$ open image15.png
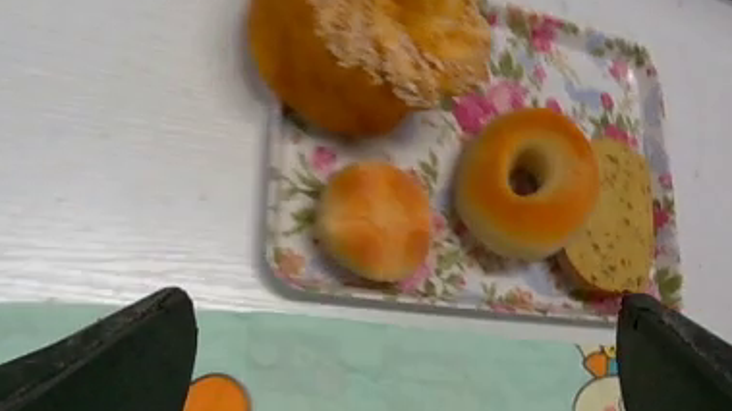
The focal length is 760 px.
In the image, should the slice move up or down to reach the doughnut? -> up
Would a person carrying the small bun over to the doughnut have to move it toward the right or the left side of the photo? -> right
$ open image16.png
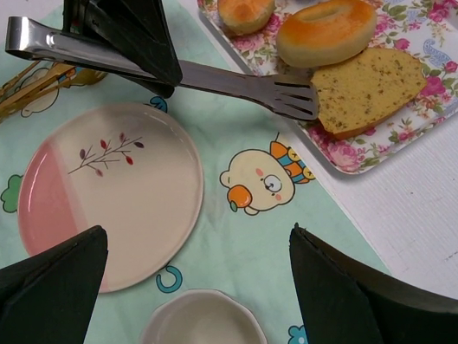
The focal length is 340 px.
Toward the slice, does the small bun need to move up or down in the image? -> down
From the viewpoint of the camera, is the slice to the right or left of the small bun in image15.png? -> right
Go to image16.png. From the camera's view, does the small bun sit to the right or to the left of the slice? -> left
